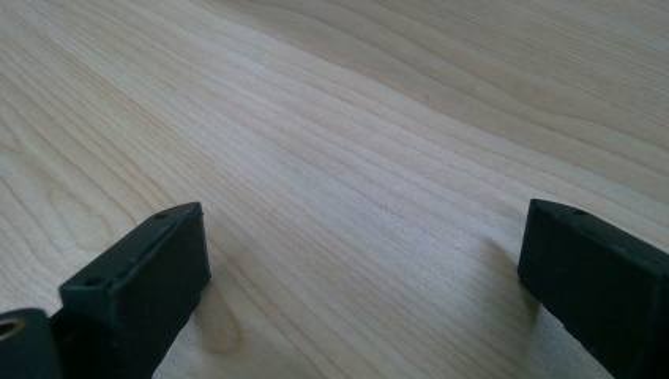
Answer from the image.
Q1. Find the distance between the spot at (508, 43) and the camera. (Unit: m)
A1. Around 0.14m.

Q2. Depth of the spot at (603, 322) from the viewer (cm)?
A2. Somewhere near 6cm.

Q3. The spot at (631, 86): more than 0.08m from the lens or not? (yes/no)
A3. Yes

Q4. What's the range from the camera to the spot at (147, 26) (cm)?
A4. About 15cm from the camera.

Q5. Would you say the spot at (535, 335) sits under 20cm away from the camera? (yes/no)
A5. Yes

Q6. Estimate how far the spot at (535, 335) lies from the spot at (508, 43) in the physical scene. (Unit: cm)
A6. They're about 11cm apart.

